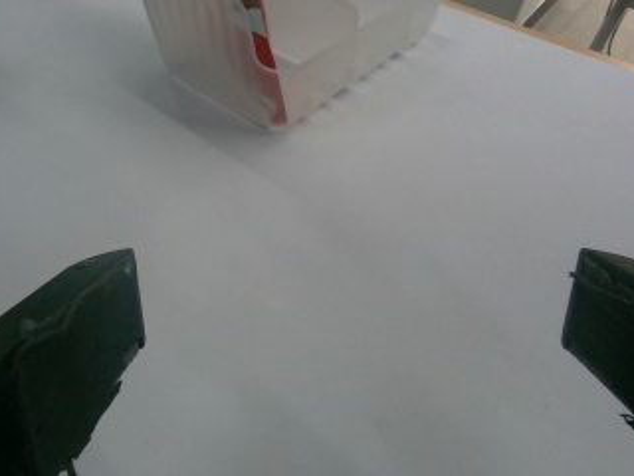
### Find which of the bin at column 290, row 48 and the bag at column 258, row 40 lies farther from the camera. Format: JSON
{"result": "bin"}

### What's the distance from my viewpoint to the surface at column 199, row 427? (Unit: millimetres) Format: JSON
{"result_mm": 179}

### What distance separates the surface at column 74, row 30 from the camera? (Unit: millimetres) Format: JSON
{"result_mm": 371}

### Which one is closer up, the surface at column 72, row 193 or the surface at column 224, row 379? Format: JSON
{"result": "surface at column 224, row 379"}

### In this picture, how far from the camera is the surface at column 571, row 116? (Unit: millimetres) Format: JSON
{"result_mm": 329}

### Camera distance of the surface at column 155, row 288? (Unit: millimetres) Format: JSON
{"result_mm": 220}

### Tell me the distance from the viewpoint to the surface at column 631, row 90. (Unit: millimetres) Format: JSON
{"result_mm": 355}

